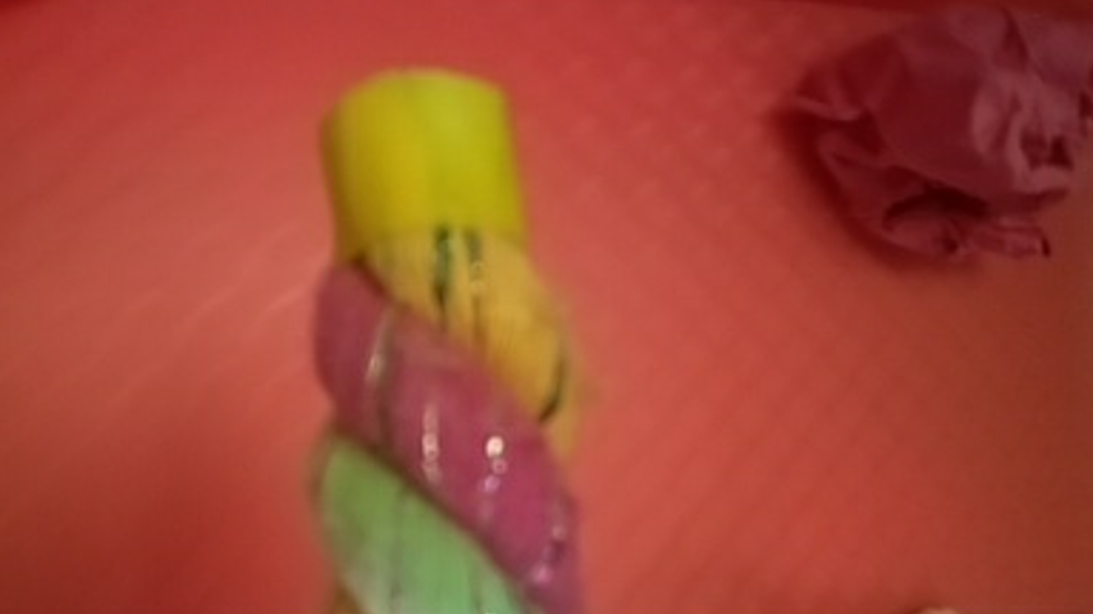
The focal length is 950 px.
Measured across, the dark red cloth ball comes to 2.0 inches.
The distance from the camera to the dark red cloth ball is 5.7 inches.
